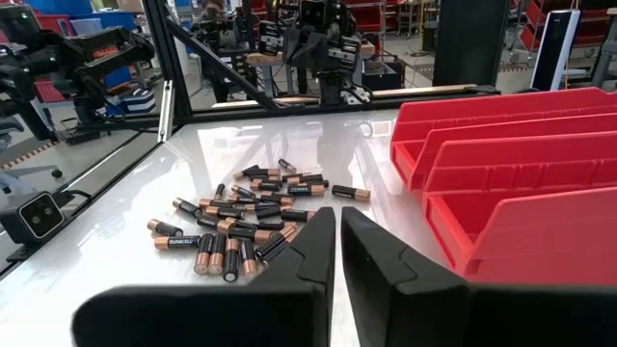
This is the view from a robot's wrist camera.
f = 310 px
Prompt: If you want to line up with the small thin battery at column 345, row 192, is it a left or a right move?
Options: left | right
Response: right

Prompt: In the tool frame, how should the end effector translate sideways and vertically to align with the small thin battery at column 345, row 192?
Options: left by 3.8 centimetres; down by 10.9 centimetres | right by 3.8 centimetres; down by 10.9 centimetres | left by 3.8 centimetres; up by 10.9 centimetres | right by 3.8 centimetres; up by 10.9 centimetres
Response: right by 3.8 centimetres; down by 10.9 centimetres

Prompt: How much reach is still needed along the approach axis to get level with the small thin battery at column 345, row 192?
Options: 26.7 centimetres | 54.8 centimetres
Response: 26.7 centimetres

